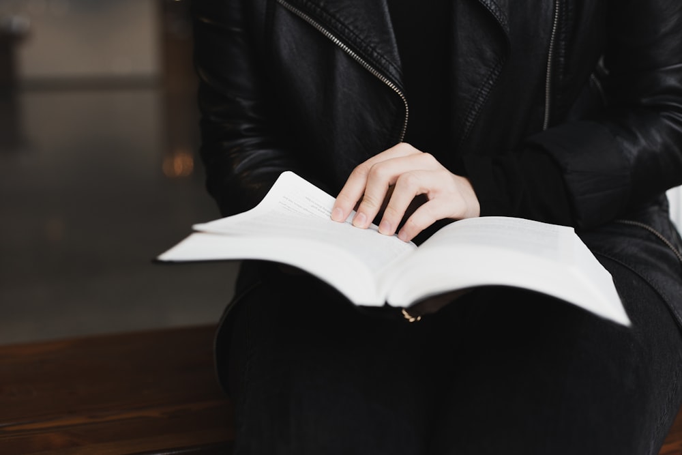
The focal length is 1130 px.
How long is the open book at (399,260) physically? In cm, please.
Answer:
~31.5 cm.
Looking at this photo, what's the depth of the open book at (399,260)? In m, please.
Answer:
~0.829 m.
